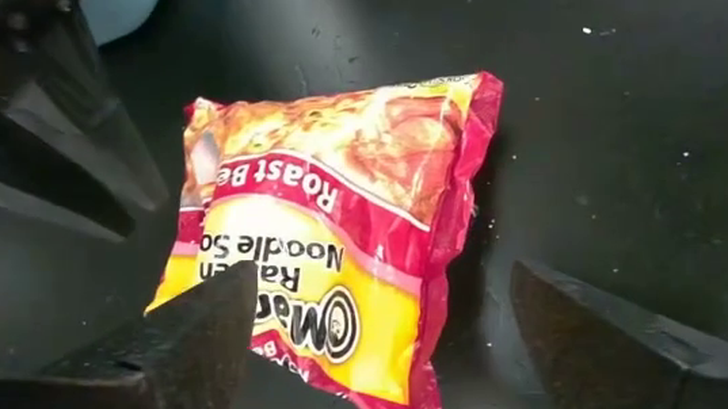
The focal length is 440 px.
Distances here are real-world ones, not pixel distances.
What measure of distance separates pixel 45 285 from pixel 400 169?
0.234 metres

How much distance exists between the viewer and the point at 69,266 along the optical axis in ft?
0.810

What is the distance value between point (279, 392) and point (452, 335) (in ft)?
0.250

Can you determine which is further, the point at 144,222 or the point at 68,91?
the point at 144,222

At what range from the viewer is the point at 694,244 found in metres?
0.141

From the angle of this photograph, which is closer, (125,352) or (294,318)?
(125,352)

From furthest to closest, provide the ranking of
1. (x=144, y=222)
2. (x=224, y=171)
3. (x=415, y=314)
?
(x=144, y=222) → (x=224, y=171) → (x=415, y=314)

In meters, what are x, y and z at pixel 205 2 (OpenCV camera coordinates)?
(-0.091, -0.116, 0.251)

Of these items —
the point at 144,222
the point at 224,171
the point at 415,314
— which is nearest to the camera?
the point at 415,314

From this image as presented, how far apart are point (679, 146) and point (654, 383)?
0.113 metres

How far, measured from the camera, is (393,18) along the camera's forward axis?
0.200 m

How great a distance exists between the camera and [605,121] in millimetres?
158

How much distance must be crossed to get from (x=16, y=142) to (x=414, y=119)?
13.9cm

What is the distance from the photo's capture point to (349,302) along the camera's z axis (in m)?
0.134

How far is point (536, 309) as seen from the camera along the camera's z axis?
9.6cm

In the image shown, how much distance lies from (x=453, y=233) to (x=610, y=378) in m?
0.070

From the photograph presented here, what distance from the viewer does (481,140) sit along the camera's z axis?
14.4 cm

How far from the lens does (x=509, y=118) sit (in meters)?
0.171

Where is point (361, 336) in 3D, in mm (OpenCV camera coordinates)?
(-1, 39, 132)

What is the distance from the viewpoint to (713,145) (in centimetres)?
14.4

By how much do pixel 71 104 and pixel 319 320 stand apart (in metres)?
0.103

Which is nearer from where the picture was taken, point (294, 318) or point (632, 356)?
point (632, 356)

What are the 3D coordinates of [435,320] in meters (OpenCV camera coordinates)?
(0.022, 0.036, 0.136)
